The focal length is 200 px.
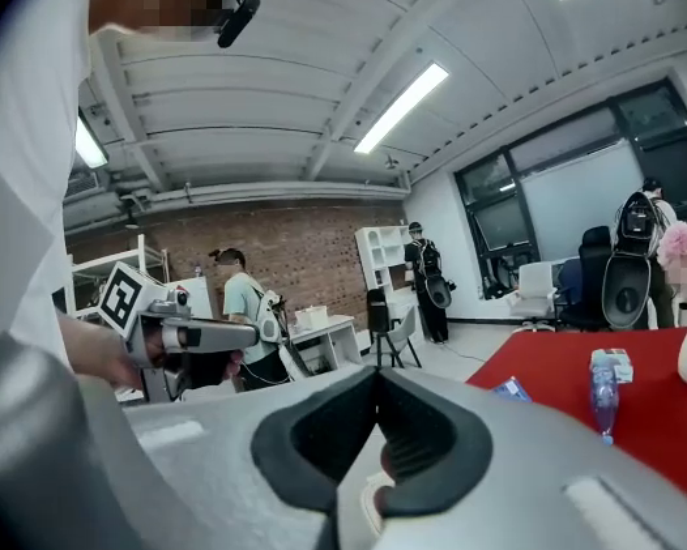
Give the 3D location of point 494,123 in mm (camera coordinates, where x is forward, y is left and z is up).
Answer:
(1754, -1940, 2066)

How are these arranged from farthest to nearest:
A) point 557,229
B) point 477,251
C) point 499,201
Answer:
point 477,251 → point 499,201 → point 557,229

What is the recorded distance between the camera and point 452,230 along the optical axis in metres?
2.83

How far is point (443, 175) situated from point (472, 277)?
175.5 cm

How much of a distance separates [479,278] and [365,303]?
192.2 centimetres

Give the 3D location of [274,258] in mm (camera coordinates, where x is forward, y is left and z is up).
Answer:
(2622, 922, 224)

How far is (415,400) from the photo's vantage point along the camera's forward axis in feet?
0.25

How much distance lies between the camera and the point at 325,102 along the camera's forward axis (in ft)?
5.19

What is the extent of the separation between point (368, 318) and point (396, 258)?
1094 millimetres

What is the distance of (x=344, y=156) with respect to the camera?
2.58m

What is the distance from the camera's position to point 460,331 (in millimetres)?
2661

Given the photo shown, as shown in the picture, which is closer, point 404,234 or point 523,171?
point 523,171

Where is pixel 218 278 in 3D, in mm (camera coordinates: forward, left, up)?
(2306, 1550, -52)

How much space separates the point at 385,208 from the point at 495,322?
2720mm

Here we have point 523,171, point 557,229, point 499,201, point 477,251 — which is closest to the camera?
point 557,229

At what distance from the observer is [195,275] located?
2190 millimetres

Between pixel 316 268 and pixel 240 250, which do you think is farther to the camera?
pixel 316 268

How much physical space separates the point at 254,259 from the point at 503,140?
3.83 meters

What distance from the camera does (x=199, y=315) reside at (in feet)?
5.57

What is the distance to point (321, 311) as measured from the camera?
226.7cm

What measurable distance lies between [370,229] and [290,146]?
1.58 m

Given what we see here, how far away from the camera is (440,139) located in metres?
2.34

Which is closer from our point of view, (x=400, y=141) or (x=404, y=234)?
(x=400, y=141)
